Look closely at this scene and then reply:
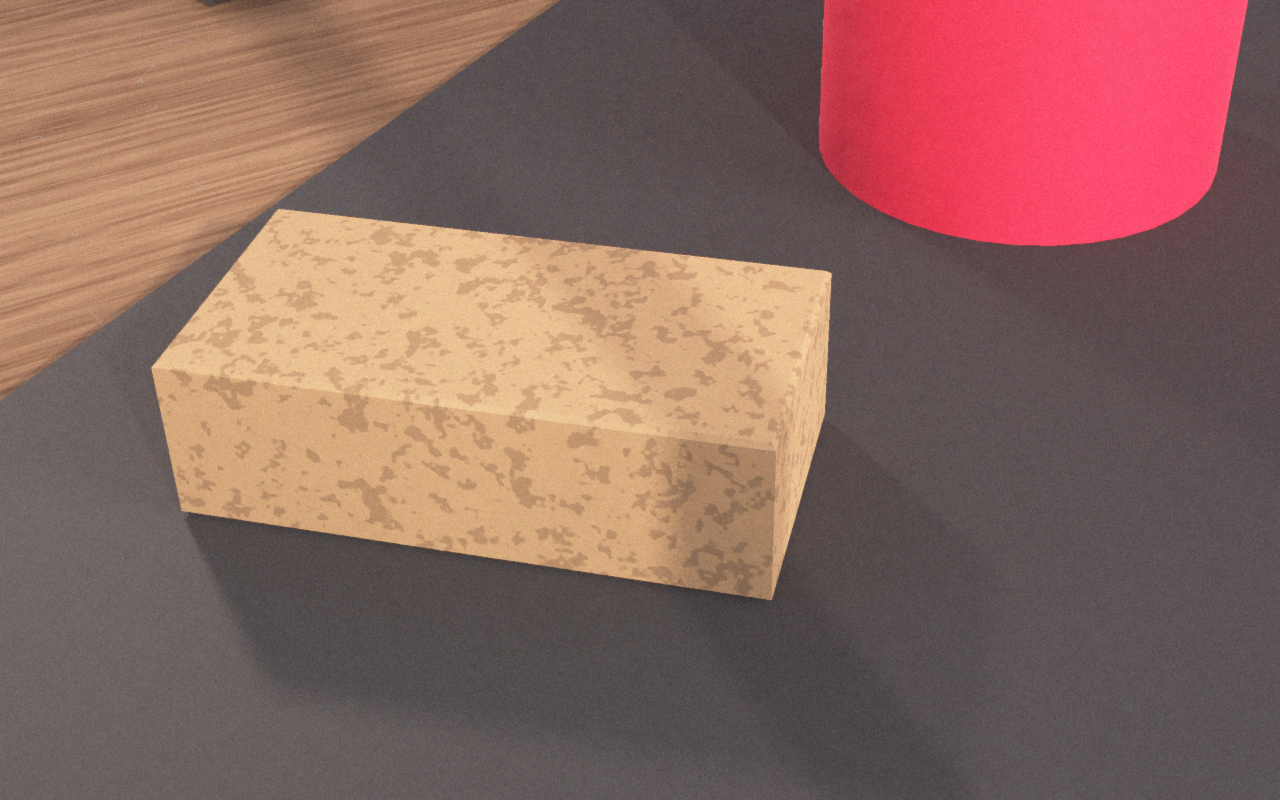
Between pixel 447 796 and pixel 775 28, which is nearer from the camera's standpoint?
pixel 447 796

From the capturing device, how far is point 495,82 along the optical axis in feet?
1.328

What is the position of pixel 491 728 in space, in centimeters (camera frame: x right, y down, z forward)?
(-2.0, 4.4, 24.9)

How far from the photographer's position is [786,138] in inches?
15.02

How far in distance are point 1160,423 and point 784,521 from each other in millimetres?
71

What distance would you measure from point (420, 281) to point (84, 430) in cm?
6.4

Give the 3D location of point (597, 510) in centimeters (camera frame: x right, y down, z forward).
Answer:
(-0.6, 1.6, 26.5)

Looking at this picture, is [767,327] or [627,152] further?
[627,152]

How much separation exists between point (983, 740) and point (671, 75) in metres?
0.201

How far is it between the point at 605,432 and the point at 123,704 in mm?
75

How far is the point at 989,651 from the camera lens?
10.19 inches

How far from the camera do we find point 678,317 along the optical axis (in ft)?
0.908

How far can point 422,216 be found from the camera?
35.9cm

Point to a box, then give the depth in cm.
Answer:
(504, 398), 26.1 cm

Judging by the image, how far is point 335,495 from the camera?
10.88 inches

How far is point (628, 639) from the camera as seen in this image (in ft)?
0.861

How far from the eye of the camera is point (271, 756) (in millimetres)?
246

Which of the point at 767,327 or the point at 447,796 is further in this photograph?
the point at 767,327
